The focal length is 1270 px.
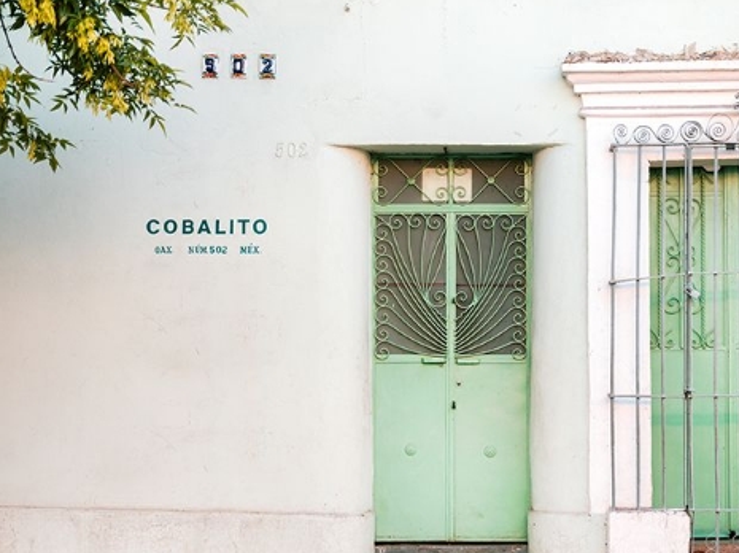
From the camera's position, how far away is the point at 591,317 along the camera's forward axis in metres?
7.75

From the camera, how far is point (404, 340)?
8.24 meters

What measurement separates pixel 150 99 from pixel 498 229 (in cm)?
246

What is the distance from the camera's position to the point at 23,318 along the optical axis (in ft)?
26.5

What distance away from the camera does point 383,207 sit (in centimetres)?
829

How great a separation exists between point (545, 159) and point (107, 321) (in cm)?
291

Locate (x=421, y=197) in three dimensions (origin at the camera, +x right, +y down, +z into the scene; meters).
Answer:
(0.34, -0.51, 8.28)

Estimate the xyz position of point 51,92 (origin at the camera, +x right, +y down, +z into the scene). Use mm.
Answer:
(-1988, -1147, 8187)

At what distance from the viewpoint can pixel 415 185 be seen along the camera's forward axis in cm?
828

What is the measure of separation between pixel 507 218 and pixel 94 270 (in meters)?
2.63

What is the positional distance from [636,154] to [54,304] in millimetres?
3726

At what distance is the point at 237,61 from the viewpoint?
802 centimetres

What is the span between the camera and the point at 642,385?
7740 millimetres

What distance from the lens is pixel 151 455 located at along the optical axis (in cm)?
795

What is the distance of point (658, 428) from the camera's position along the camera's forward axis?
25.8 ft

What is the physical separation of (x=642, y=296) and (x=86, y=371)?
11.4 ft

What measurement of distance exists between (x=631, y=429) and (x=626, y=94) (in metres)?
2.06

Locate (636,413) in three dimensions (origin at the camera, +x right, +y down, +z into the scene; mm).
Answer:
(1636, 841, 7703)
